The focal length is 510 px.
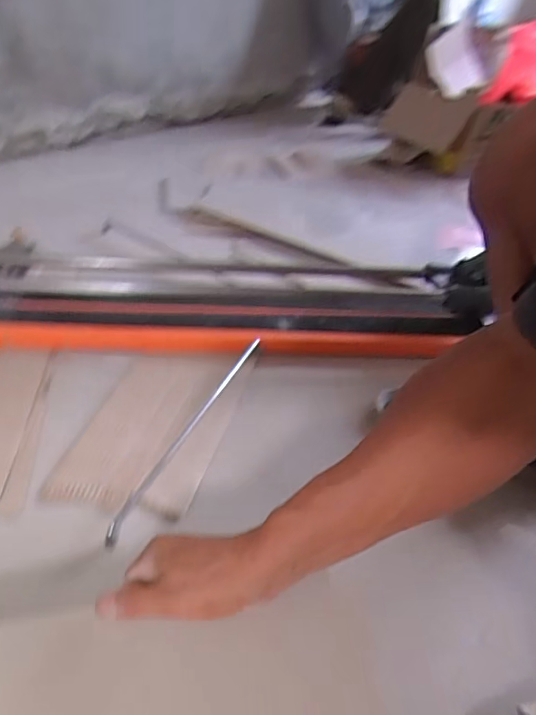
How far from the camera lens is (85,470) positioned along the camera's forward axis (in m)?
0.575

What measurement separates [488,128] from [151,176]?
3.089 ft

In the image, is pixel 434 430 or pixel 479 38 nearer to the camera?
pixel 434 430

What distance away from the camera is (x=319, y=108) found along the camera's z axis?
2390 millimetres

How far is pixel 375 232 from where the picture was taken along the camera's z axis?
170.2 centimetres

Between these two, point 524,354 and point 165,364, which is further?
point 165,364

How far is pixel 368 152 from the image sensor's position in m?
1.835

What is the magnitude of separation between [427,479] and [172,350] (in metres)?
0.538

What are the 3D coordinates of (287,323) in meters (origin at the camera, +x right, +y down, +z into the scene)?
(0.026, -0.049, 0.851)

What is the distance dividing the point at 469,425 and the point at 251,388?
43.1 cm

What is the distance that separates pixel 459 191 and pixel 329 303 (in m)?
0.949

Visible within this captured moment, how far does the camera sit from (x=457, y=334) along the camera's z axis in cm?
88.9

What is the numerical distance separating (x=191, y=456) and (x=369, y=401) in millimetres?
292

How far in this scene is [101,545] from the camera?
1.639 ft

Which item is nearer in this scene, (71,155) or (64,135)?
(71,155)

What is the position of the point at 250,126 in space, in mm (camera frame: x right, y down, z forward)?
(-83, -824, 1963)

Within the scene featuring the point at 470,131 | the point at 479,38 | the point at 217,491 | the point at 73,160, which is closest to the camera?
the point at 217,491

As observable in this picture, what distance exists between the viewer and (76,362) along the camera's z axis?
0.728 m

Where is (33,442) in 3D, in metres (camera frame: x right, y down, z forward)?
(-0.298, 0.109, 0.594)

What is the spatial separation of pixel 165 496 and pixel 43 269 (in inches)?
17.31

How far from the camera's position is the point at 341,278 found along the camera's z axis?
2.923 feet

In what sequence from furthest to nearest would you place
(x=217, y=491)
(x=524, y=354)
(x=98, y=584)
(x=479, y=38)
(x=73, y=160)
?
(x=479, y=38) > (x=73, y=160) > (x=217, y=491) > (x=98, y=584) > (x=524, y=354)

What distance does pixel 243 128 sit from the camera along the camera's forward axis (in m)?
1.947
